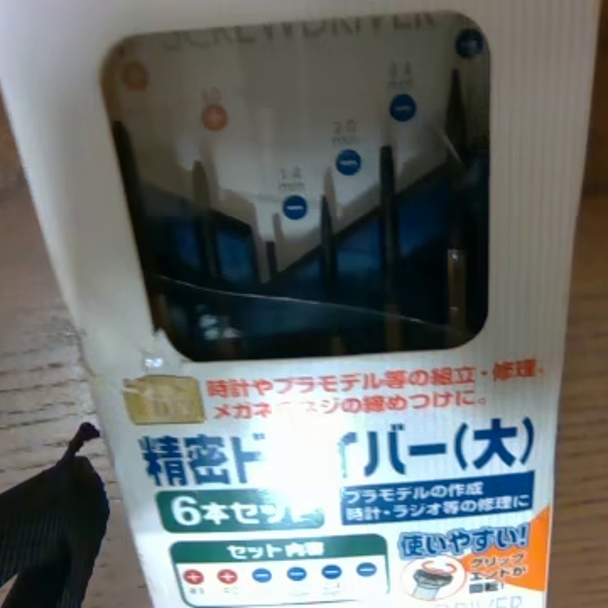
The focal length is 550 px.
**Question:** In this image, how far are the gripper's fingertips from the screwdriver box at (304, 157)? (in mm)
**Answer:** 58

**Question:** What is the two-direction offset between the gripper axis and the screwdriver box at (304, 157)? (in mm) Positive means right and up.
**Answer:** -8, 58

